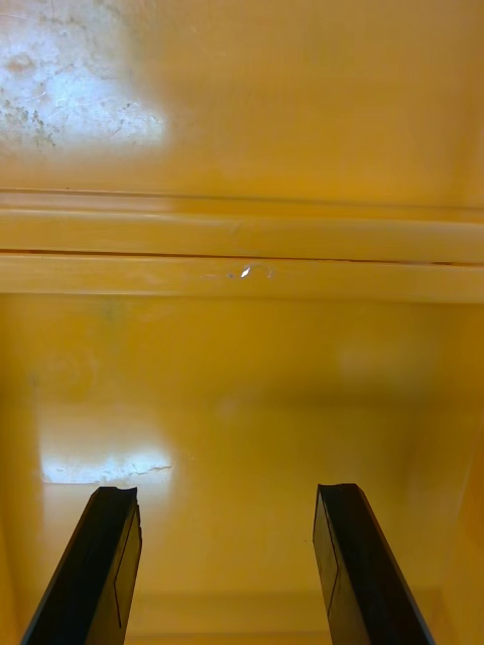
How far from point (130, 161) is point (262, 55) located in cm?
8.0

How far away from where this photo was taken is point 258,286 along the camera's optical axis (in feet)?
0.49

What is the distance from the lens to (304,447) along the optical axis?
24.4 centimetres

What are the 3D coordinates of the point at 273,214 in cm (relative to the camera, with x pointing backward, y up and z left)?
(-20.0, 5.0, -2.1)

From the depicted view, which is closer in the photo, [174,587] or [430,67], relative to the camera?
[430,67]

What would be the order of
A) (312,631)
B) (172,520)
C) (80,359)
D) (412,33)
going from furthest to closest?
(312,631)
(172,520)
(80,359)
(412,33)

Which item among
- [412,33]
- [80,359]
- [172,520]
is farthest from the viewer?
[172,520]

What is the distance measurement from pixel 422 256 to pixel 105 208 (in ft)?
0.48

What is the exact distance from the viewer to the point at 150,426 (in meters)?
0.24

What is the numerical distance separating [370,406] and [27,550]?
243mm

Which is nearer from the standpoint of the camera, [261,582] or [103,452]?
[103,452]

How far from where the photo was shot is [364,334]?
0.22 metres

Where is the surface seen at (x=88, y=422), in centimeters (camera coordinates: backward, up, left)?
(-23.5, -6.5, 8.6)

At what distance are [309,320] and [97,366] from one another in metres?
0.12

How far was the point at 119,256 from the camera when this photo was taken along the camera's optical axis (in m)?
0.14

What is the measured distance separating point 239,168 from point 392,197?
80mm

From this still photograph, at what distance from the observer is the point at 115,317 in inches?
8.53

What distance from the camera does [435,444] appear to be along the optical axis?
0.25 meters

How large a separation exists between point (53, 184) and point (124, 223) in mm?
83

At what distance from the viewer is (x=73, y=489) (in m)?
0.25

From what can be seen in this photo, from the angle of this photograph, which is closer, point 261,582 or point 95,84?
point 95,84

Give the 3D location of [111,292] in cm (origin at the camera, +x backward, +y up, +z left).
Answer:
(-14.9, 0.8, 4.5)

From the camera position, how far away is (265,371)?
0.23 meters
